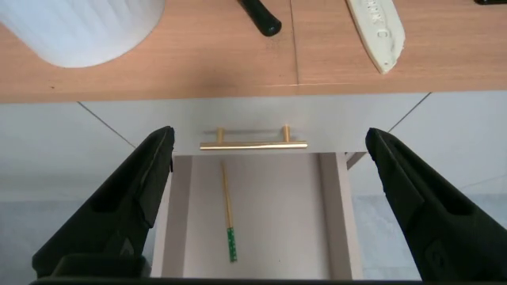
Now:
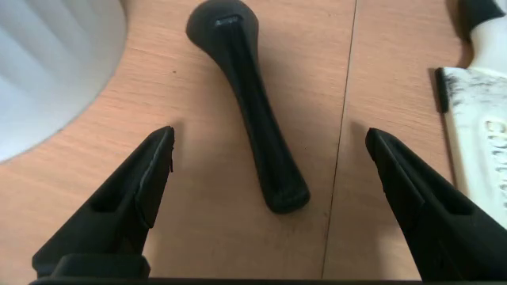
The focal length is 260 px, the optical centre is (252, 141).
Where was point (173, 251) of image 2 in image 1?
[224, 68]
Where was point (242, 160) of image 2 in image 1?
[244, 27]
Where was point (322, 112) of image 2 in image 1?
out of view
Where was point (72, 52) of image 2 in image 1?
out of view
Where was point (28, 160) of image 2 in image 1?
[134, 51]
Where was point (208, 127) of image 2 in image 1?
[222, 16]
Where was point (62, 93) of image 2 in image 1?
[141, 13]
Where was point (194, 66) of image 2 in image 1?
out of view
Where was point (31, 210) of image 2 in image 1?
[147, 70]
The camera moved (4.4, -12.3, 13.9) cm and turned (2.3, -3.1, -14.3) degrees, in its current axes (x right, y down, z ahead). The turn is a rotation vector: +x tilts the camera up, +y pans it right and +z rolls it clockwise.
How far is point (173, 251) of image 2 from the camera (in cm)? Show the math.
In image 1: (224, 68)
Lens distortion: small
Corrected for the turn = (224, 68) rotated by (-2.3, 3.1, 14.3) degrees = (256, 76)
Disparity in y = 76 - 251 = -175 px
Pixels from centre = 76 - 141 = -65 px
Depth = (focal length * move down - pixels from centre * move ahead) / disparity = (260 * (-12.3) - (-65) * 13.9) / (-175) = (-3198 - (-903.5)) / (-175) = -2294.5 / (-175) = 13.1 cm
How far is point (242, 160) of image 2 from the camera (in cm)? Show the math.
In image 1: (244, 27)
Lens distortion: small
Corrected for the turn = (244, 27) rotated by (-2.3, 3.1, 14.3) degrees = (285, 42)
Disparity in y = 42 - 160 = -118 px
Pixels from centre = 42 - 141 = -99 px
Depth = (focal length * move down - pixels from centre * move ahead) / disparity = (260 * (-12.3) - (-99) * 13.9) / (-118) = (-3198 - (-1376.1)) / (-118) = -1821.9 / (-118) = 15.4 cm
